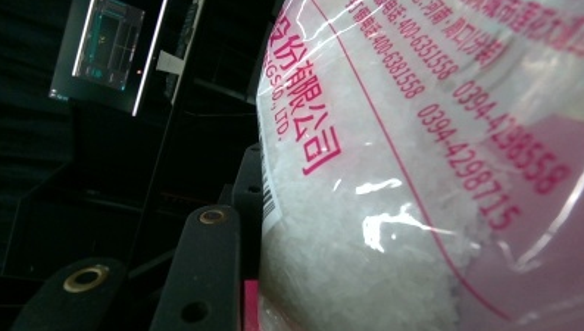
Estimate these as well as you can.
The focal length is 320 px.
### How far would I have to move to get from the point at [5, 75] to the point at [493, 58] in a straight line, in cm? Format: JSON
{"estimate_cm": 216.7}

### So how far away from us is the point at [493, 58] in this picture, in cm? Format: JSON
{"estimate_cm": 6.9}

### please estimate depth for the point at [365, 115]
Give it in cm. Format: JSON
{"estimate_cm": 7.9}

### Pick the nearer of the point at [78, 224] and the point at [546, 165]. Format: JSON
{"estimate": "point at [546, 165]"}

### Is the point at [471, 68] out past 10 centimeters from the camera? Format: JSON
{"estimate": false}

